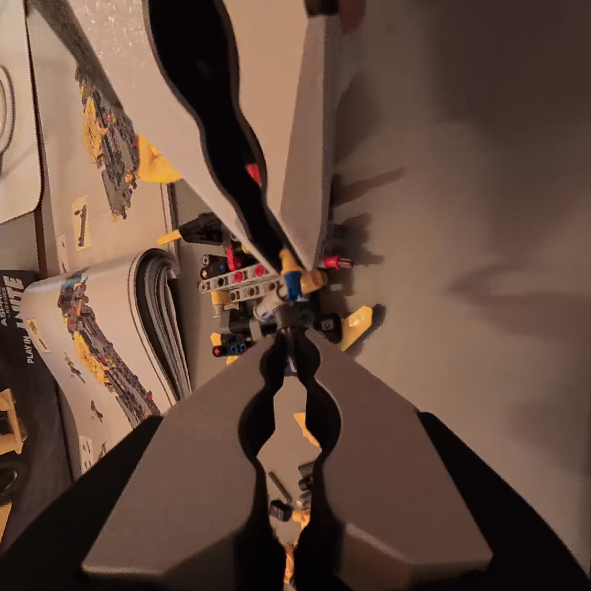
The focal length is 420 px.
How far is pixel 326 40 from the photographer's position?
106 millimetres

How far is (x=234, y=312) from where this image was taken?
0.834 ft

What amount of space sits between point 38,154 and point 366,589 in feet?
1.696

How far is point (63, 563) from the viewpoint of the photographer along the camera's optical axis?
0.189 feet

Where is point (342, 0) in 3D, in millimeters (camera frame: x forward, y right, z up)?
(114, 11, 66)

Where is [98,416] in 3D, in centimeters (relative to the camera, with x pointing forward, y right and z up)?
(39.3, -19.1, -12.3)

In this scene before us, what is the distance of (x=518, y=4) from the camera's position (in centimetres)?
19.0

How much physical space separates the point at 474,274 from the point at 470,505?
0.459 feet

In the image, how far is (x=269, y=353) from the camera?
0.383ft

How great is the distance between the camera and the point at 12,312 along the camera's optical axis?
0.450 m

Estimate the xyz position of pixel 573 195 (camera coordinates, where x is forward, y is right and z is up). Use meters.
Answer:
(0.171, 0.106, 0.034)

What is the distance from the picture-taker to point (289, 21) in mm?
104

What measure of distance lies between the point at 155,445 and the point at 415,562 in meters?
0.054

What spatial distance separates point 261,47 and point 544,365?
0.153 metres

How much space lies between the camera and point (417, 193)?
21.1 centimetres

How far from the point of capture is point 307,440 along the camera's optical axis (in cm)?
24.6
